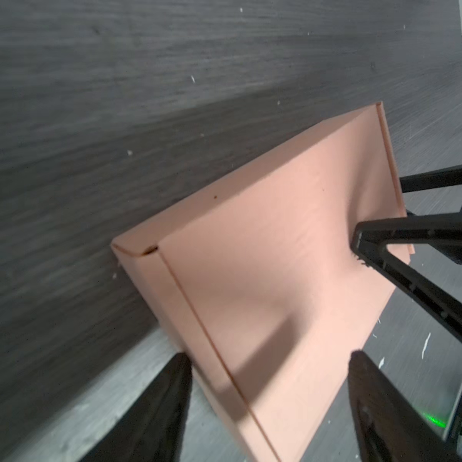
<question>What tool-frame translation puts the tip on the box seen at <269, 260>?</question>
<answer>right by 0.2 cm, up by 3.3 cm and forward by 1.8 cm</answer>
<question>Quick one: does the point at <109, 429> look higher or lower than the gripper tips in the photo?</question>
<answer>lower</answer>
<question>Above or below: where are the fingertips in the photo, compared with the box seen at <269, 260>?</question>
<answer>below</answer>
